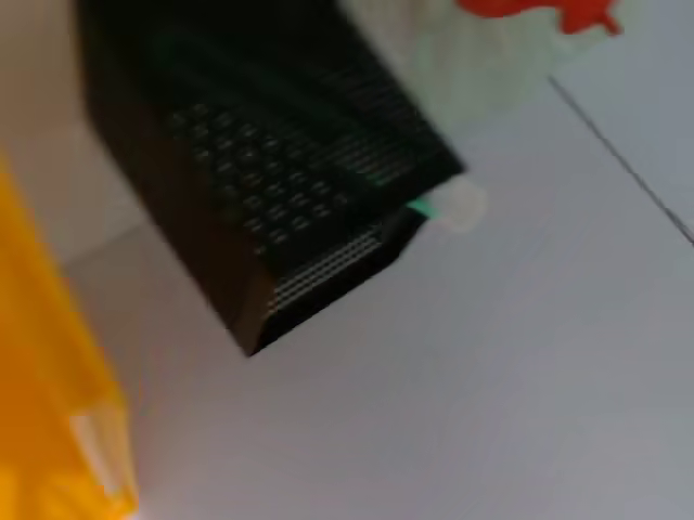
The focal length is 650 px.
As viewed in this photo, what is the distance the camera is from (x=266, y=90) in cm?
18.8

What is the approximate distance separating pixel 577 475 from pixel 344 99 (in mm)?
248

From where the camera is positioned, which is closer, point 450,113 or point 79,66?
point 79,66

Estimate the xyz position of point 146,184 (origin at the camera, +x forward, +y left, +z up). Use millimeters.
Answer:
(225, 71, 26)

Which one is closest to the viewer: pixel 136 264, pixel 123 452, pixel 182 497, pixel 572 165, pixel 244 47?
pixel 123 452

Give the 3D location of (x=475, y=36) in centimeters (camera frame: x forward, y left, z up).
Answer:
(34.6, -6.3, 11.8)

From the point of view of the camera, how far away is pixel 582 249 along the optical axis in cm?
40.4

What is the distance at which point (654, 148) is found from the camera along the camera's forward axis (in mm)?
455

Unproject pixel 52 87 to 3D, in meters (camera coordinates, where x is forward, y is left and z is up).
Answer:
(0.222, 0.101, 0.058)

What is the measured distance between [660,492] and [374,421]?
0.16m

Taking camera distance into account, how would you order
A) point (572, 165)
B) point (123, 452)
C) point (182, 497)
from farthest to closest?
point (572, 165)
point (182, 497)
point (123, 452)

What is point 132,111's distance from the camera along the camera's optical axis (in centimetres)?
19.8

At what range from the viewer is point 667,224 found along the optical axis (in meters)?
0.43

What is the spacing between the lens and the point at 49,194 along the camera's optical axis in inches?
10.76

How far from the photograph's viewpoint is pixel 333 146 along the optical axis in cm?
18.6

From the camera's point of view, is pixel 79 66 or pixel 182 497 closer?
pixel 79 66

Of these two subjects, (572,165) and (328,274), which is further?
(572,165)

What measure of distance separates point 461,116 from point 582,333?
142 mm

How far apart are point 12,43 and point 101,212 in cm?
12.6

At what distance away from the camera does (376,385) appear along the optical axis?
1.111 feet

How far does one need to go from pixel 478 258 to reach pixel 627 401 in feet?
0.37

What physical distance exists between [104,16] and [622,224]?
33.8 cm

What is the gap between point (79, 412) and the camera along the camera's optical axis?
0.397ft
